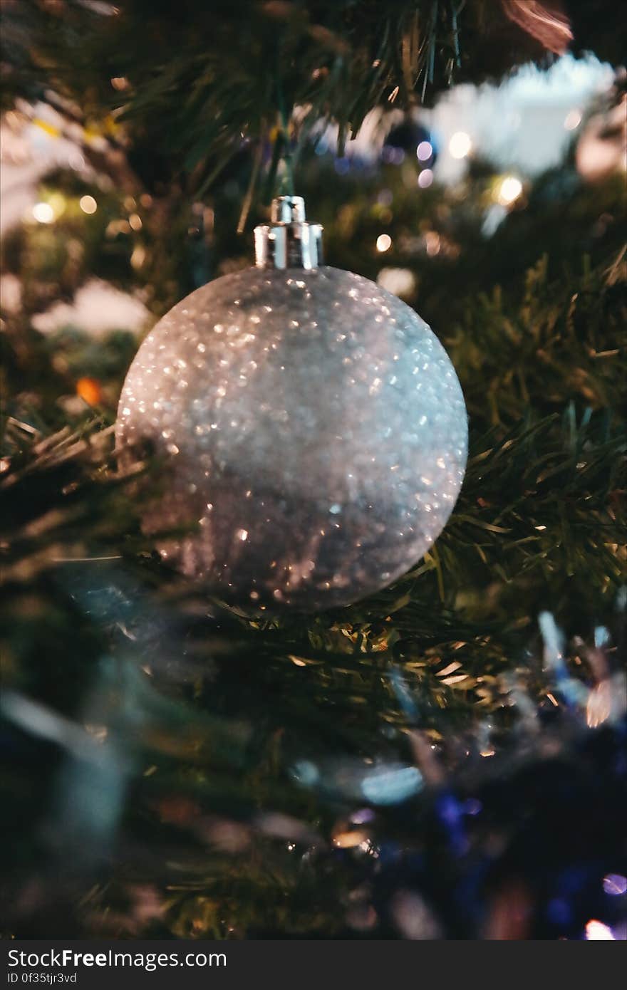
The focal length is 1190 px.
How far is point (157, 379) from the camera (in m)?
0.198
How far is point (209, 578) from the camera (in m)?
0.200
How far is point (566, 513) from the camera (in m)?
0.232
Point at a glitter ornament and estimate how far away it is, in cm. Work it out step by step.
Pixel: (295, 429)
Edge pixels: (274, 203), (331, 604)
Apparent span = √((331 − 274)² + (604 − 203)²) = 405 px
True span ≈ 6.6 cm
Depth = focal length × true span / apparent span = 1190 × 6.6 / 405 = 19.4 cm
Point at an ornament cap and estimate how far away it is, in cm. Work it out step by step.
Pixel: (288, 238)
Edge pixels: (288, 196), (288, 267)
Apparent span = 267 − 196 = 71 px
True span ≈ 1.2 cm
Depth = focal length × true span / apparent span = 1190 × 1.2 / 71 = 20.1 cm
